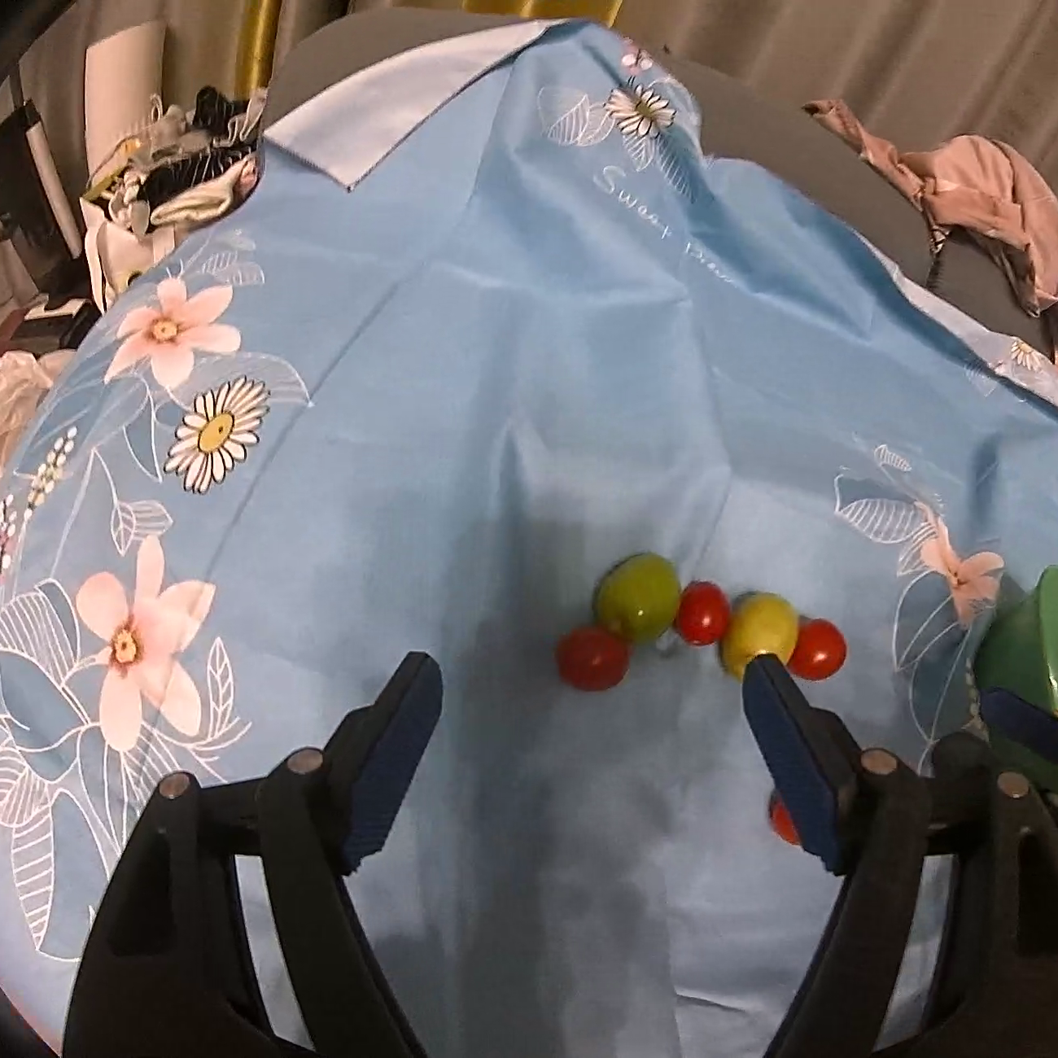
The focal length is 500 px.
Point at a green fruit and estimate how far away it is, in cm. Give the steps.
Position in the image: (639, 592)
Endpoints: (627, 638), (649, 552)
Apparent size = √((649 − 627)² + (638 − 552)²) = 89 px
Actual size ≈ 3.8 cm
Distance = focal length × actual size ÷ apparent size = 500 × 3.8 ÷ 89 = 21.3 cm
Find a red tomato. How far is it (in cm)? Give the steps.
Position in the image: (702, 608)
Endpoints: (696, 644), (710, 582)
Apparent size = √((710 − 696)² + (644 − 582)²) = 64 px
Actual size ≈ 2.9 cm
Distance = focal length × actual size ÷ apparent size = 500 × 2.9 ÷ 64 = 22.7 cm
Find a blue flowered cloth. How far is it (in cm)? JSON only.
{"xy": [499, 343], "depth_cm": 28.0}
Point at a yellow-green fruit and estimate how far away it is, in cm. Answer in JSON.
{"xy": [766, 622], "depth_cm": 20.9}
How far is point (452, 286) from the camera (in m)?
0.298
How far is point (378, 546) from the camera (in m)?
0.201
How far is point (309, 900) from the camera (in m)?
0.042
